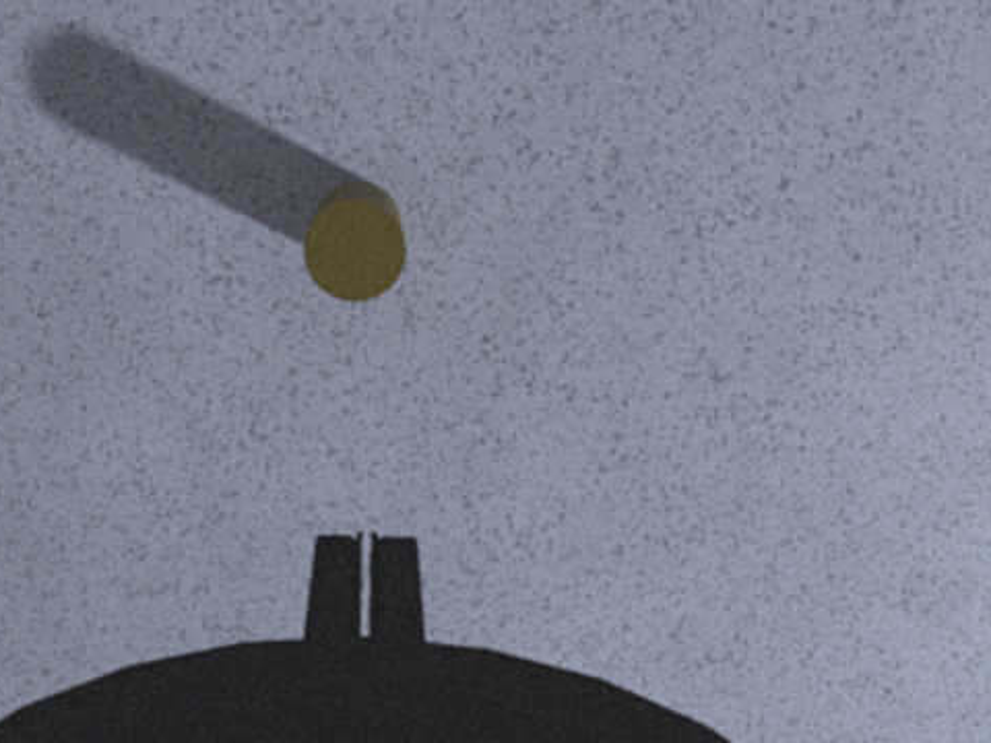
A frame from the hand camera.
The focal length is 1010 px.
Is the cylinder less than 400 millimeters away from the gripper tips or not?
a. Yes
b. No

a.

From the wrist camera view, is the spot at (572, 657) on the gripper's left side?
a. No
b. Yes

a.

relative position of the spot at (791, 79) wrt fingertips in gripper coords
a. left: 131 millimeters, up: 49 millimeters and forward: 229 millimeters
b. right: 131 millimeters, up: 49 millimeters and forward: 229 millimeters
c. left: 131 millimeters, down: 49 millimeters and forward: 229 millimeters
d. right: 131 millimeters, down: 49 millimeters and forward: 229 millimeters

b.

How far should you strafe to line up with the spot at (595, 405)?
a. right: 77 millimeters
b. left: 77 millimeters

a.

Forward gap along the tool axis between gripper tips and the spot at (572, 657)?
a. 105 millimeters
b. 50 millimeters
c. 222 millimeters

c.

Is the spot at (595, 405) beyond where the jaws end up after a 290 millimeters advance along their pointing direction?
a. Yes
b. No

b.

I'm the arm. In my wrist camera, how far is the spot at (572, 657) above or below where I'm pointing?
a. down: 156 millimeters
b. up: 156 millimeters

a.

